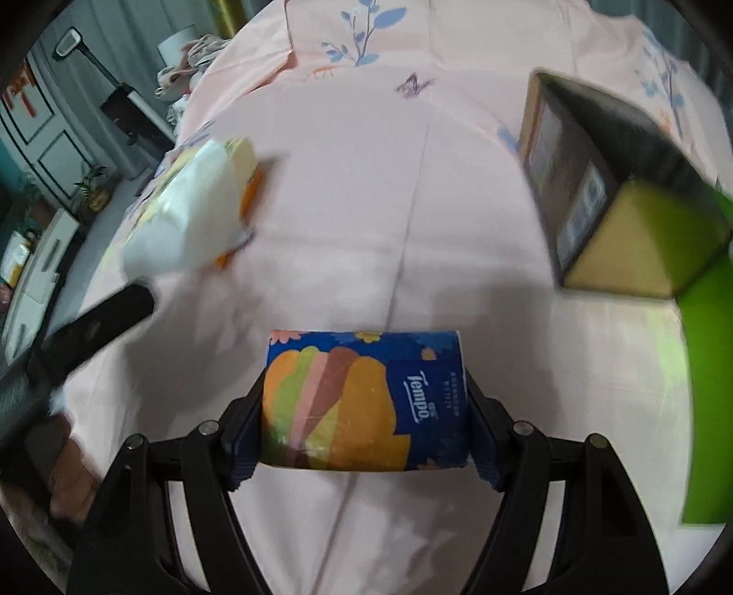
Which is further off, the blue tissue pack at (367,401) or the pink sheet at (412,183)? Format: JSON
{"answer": "pink sheet"}
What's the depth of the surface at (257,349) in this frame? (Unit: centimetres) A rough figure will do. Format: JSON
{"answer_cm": 16}
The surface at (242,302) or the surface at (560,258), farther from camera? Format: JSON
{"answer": "surface at (242,302)"}
